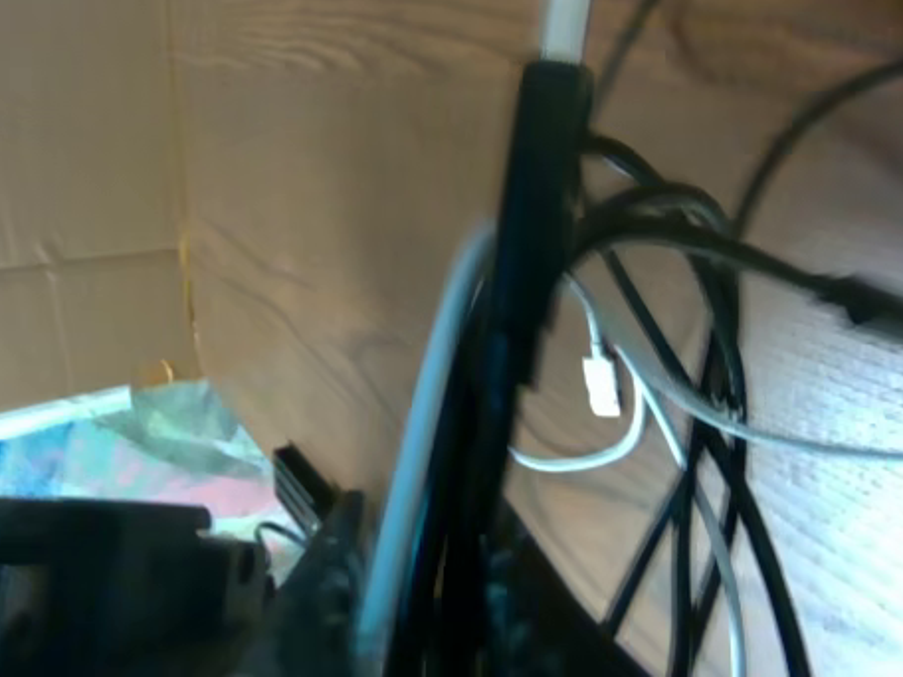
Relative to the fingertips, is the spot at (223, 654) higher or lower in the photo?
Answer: lower
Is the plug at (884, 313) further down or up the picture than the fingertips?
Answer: up
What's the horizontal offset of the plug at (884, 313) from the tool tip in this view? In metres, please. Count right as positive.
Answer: +0.152
